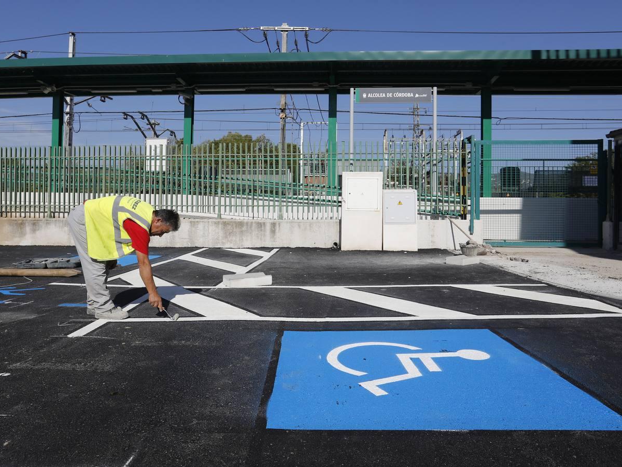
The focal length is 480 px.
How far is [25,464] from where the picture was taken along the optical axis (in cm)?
238

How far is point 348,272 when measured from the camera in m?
9.23

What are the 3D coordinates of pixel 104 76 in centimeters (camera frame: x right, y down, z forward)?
(-780, -593, 1815)

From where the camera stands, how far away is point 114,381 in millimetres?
3511

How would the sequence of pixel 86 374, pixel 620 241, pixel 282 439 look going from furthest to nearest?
pixel 620 241 > pixel 86 374 > pixel 282 439

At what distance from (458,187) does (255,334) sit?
32.4 feet

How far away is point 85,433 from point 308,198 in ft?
36.3

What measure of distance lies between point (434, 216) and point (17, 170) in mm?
12474

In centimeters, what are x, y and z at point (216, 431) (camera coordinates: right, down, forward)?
(-54, 113, 274)

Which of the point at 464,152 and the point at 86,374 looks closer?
the point at 86,374

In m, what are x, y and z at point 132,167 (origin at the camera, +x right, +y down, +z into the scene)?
(-5.23, -1.94, 14.07)

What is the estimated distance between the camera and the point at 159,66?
1701 cm

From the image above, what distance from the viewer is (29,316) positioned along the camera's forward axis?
553cm

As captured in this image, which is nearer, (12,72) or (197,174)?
(197,174)

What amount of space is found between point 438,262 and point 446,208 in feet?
10.3

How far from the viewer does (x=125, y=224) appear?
4.88 metres

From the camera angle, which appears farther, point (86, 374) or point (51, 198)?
point (51, 198)

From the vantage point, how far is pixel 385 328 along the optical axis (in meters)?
5.11

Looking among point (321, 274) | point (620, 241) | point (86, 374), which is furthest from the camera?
point (620, 241)

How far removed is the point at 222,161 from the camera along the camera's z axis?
13806mm

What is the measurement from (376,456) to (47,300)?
18.4 ft

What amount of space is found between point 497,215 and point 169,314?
1054 centimetres

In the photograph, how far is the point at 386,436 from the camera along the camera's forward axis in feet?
8.85
